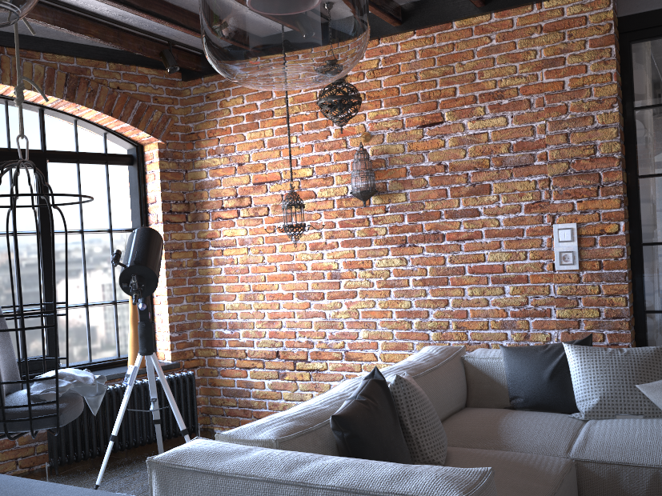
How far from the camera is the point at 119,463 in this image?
440cm

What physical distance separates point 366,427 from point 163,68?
3511 millimetres

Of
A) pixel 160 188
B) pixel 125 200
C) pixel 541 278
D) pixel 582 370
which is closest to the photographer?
pixel 582 370

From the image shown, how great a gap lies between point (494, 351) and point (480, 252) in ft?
2.01

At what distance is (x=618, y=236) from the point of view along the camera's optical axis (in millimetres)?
3865

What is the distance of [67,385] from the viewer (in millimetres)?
3014

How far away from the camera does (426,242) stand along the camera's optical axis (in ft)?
14.4

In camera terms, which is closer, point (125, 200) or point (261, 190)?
point (261, 190)

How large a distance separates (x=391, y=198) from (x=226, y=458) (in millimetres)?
2635

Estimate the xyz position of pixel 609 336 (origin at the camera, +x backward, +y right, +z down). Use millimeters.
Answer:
(-3898, 1507, 480)

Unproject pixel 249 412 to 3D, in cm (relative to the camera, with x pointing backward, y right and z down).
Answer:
(-503, -58, 118)

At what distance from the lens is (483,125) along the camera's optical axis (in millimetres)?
4196

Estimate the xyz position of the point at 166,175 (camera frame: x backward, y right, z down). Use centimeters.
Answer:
(-512, -119, -53)

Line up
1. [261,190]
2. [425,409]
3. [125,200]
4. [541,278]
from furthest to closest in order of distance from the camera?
1. [125,200]
2. [261,190]
3. [541,278]
4. [425,409]

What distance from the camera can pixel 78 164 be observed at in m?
4.94

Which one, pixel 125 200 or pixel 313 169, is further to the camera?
pixel 125 200

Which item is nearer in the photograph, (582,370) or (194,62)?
(582,370)

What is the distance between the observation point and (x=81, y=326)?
40.3 metres

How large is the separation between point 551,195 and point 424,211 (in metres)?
0.75

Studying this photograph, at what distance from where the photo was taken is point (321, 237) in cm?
473

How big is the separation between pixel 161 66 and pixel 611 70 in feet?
9.84

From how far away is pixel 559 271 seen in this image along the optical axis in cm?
402

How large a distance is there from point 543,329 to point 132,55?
327cm
